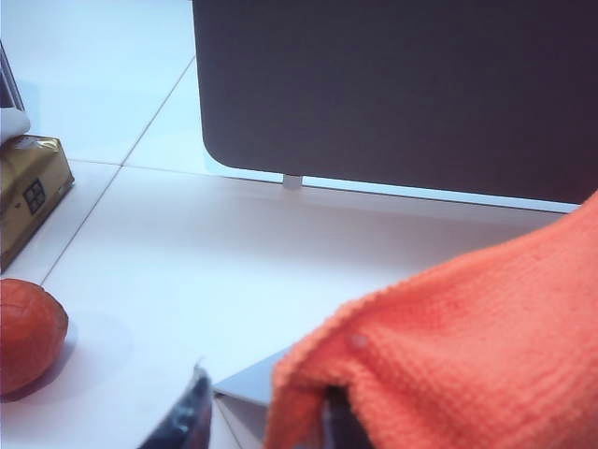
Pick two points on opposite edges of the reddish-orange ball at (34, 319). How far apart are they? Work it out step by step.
Actual span ≈ 6.5 cm
Opposite edges: (34, 283), (34, 383)
Apparent span = 383 − 283 = 100 px
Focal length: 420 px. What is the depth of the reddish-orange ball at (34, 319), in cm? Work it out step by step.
Depth = focal length × actual span ÷ apparent span = 420 × 6.5 ÷ 100 = 27.3 cm
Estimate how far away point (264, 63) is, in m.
0.40
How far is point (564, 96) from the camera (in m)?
0.41
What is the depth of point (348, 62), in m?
0.40
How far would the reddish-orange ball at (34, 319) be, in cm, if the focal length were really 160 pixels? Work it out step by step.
Depth = focal length × actual span ÷ apparent span = 160 × 6.5 ÷ 100 = 10.4 cm
